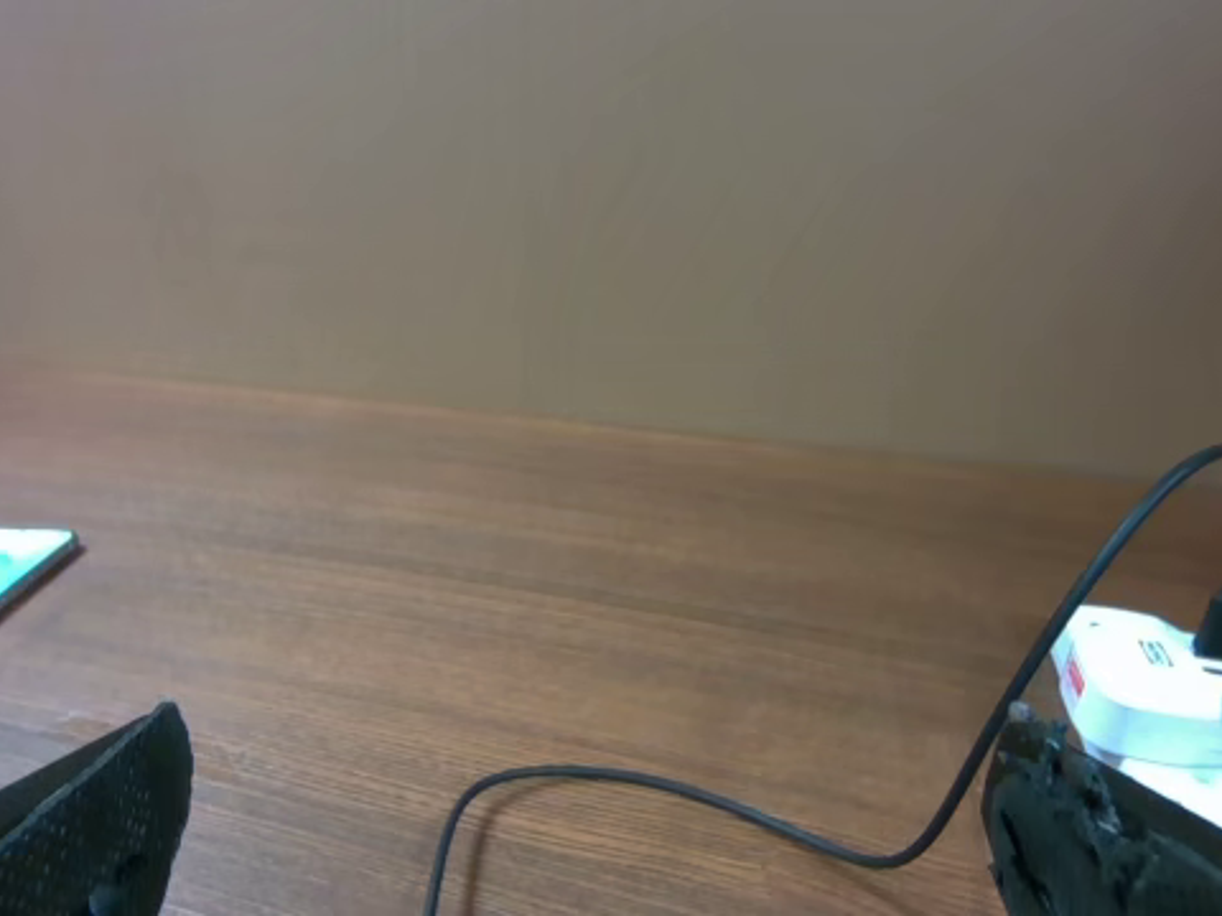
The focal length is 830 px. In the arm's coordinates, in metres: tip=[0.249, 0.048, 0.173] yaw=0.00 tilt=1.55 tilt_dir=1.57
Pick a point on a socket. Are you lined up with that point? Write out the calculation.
Socket: pixel (1172, 700)
Going straight down, the gripper lands: below the image
Gap right in the image ≈ 0.209 m
Gap up in the image ≈ 0.158 m
Image right, in the arm's axes = (cos(yaw), sin(yaw)) = (cos(0.00), sin(0.00)) = (1.000, 0.000)
Image up, in the arm's axes = (-sin(yaw), cos(yaw)) = (0.000, 1.000)
Move = gap right × image right + gap up × image up = 0.209 × (1.000, 0.000) + 0.158 × (0.000, 1.000) = (0.209, 0.158) m
Target = tip + move = (0.249, 0.048) + (0.209, 0.158) = (0.458, 0.206) m
Distance to move = √(0.209² + 0.158²) = 0.262 m
Lined up (within 0.02 m)? 0.262 ≥ 0.02, so no
